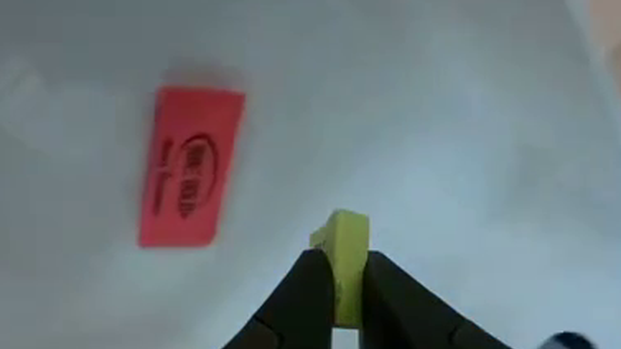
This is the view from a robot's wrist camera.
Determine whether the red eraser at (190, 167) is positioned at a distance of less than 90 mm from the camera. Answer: No
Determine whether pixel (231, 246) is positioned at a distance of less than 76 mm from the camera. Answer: No
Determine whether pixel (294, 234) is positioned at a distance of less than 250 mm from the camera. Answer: Yes
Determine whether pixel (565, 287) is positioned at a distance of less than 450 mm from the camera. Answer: Yes
